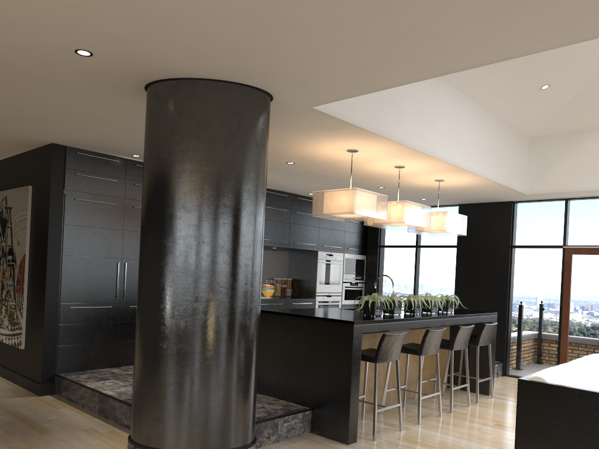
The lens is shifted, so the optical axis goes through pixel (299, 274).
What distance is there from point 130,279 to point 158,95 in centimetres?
320

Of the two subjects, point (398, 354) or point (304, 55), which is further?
point (398, 354)

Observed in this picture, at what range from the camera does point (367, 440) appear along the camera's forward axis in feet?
15.1

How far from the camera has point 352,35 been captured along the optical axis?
9.00ft

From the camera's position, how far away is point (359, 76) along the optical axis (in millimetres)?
3293

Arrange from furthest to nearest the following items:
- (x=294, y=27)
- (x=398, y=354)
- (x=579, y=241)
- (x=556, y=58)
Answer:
(x=579, y=241) > (x=556, y=58) > (x=398, y=354) > (x=294, y=27)

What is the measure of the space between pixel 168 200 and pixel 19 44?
4.06ft

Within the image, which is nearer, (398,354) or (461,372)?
(398,354)

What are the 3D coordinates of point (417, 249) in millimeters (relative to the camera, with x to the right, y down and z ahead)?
(2096, -438, 9184)

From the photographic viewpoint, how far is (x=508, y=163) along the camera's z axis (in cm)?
684

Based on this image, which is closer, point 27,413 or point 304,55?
point 304,55

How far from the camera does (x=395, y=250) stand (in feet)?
31.4

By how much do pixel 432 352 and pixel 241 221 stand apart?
2794 millimetres

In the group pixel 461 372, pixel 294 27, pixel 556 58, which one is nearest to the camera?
pixel 294 27

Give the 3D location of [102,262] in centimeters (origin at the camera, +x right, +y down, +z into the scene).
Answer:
(-229, -13, 600)

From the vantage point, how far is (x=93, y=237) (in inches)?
233

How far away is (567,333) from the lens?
7.45 m

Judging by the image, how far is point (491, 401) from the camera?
633 centimetres

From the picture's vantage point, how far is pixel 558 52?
526cm

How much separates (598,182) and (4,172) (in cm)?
766

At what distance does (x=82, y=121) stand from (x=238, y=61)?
86.6 inches

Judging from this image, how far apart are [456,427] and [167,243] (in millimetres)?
3438

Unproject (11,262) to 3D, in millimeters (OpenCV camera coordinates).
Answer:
(-3456, -134, 6194)
